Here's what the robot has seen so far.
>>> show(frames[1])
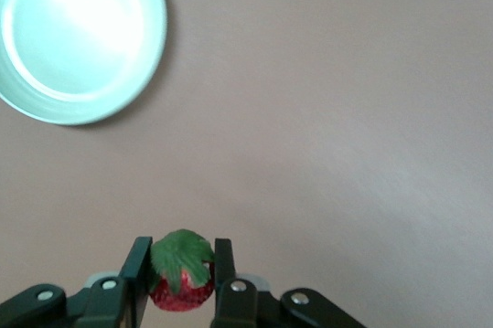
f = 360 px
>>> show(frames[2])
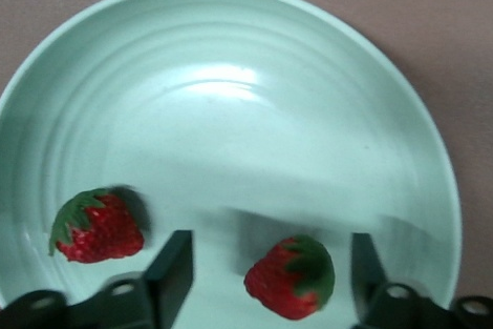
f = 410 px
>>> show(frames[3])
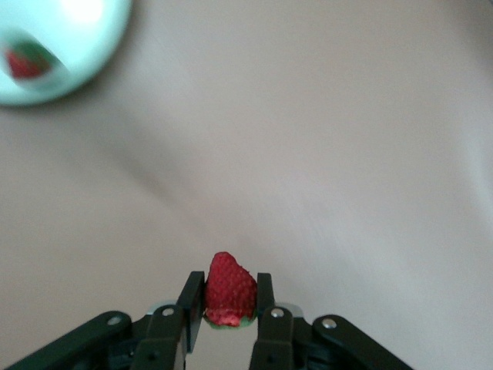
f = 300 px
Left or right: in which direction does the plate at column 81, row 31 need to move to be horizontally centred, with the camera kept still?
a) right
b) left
a) right

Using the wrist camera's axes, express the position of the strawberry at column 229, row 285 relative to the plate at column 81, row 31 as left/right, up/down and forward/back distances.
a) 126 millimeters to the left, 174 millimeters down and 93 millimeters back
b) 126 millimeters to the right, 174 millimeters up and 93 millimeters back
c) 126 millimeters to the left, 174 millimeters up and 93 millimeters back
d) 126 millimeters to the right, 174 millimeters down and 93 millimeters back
d) 126 millimeters to the right, 174 millimeters down and 93 millimeters back

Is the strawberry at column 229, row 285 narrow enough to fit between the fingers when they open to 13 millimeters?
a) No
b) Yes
a) No

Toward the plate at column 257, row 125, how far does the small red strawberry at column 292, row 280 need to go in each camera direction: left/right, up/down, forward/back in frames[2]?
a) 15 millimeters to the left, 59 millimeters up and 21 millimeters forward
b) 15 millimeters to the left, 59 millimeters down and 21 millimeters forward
a) 15 millimeters to the left, 59 millimeters up and 21 millimeters forward

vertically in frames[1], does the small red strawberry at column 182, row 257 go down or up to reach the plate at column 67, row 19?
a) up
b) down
a) up

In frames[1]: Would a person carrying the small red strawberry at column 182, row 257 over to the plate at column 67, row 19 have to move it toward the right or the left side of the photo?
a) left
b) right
a) left

